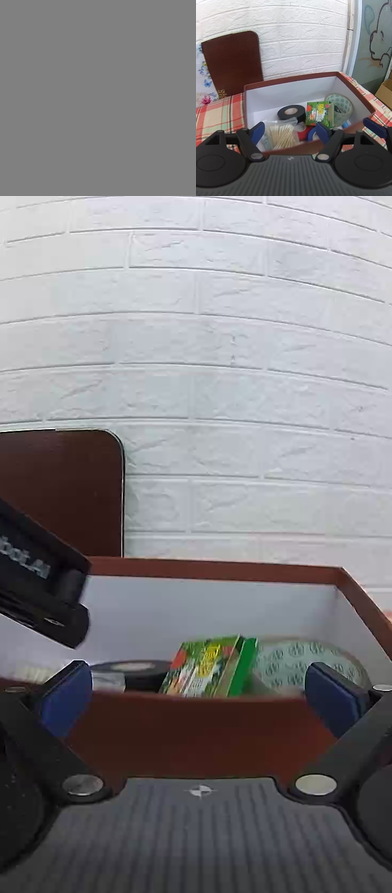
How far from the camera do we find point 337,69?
0.64 m

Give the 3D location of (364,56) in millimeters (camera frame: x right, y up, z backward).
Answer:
(507, 296, -652)

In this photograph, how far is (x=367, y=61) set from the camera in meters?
0.71

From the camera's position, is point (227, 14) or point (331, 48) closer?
point (227, 14)

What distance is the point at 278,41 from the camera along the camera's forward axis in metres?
0.41

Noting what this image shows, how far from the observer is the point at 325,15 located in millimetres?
409

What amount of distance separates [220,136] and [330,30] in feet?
1.94

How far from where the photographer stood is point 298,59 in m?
0.50

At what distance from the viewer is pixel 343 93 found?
0.33 metres

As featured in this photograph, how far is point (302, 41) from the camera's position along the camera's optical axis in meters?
0.45

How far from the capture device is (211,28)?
0.25 metres

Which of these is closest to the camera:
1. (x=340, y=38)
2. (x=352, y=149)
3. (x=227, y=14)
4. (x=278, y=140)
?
(x=352, y=149)

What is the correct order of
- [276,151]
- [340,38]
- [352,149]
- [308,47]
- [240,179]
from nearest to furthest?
[240,179] < [352,149] < [276,151] < [308,47] < [340,38]

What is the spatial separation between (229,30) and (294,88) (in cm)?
31.2

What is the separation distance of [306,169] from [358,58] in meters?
0.79

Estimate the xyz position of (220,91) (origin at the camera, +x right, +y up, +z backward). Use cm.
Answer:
(-29.6, 2.5, -38.3)

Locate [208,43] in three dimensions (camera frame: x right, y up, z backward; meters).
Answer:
(-0.290, 0.187, -0.266)

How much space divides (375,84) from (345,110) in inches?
40.93

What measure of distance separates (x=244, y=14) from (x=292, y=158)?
43.2cm

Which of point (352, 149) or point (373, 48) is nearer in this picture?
point (352, 149)

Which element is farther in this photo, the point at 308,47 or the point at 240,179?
the point at 308,47

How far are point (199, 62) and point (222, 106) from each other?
0.19 meters

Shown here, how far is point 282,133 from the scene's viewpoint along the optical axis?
0.23 metres
